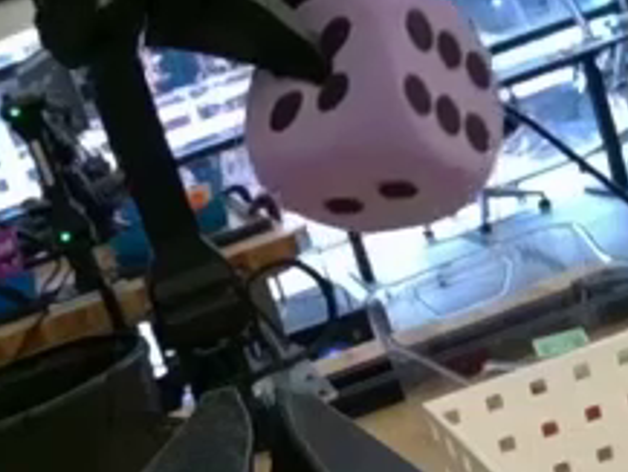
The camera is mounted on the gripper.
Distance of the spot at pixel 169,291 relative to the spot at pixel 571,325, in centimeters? 33.8 cm
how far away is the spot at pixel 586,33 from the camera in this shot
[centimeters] 444.1 cm
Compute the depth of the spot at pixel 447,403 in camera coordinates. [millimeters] 421 mm
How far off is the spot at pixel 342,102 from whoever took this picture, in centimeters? 36.4 cm
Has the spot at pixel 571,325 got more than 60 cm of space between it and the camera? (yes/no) Yes
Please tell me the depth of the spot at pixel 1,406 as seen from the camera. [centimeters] 67.4 cm
